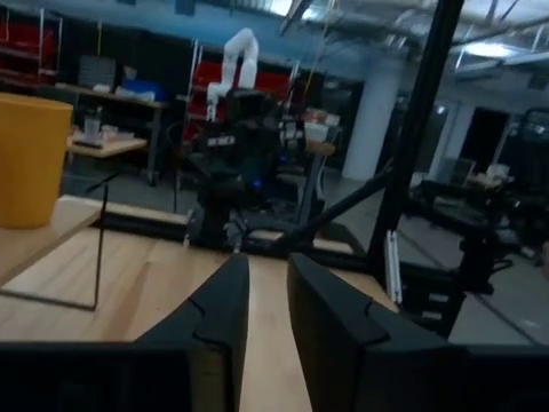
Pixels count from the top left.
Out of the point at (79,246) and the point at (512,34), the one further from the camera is the point at (512,34).
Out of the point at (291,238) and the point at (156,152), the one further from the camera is the point at (156,152).
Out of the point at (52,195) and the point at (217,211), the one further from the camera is the point at (217,211).
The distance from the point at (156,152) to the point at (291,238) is 3.984 m.
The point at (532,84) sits 5.287 m from the camera.
